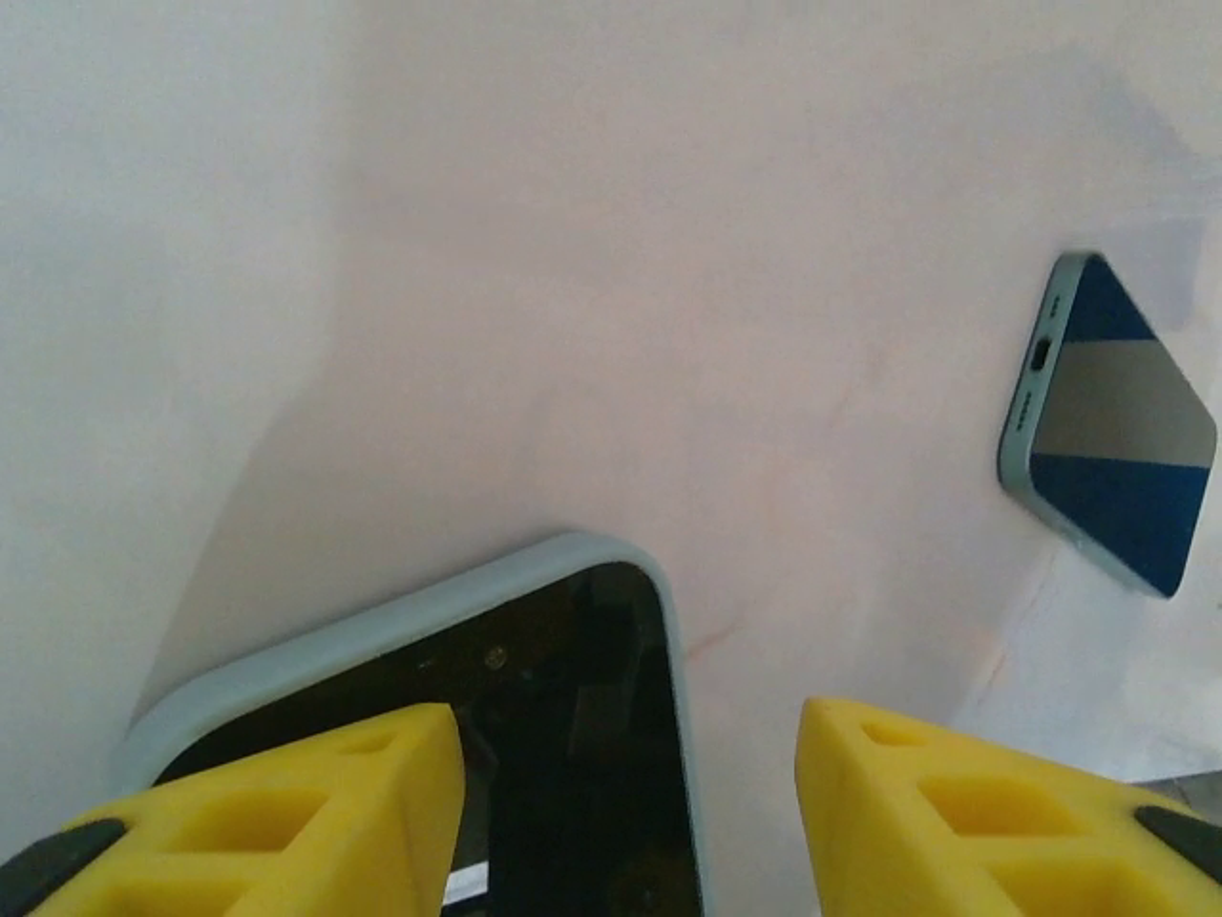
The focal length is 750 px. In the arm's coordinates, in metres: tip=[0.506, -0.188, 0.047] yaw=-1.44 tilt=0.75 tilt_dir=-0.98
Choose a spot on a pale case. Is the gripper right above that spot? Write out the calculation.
Pale case: pixel (382, 627)
Where the gripper would land: (556, 696)
Error right in the picture ≈ -0.024 m
Error up in the picture ≈ 0.015 m
Picture right, in the arm's axes = (cos(yaw), sin(yaw)) = (cos(-1.44), sin(-1.44)) = (0.130, -0.991)
Picture up, in the arm's axes = (-sin(yaw), cos(yaw)) = (0.991, 0.130)
Move = error right * picture right + error up * picture up = -0.024 * (0.130, -0.991) + 0.015 * (0.991, 0.130) = (0.012, 0.026) m
New position = tip + move = (0.506, -0.188) + (0.012, 0.026) = (0.518, -0.162) m
Distance to move = sqrt(0.012^2 + 0.026^2) = 0.029 m
Lined up (within 0.02 m)? 0.029 >= 0.02, so no
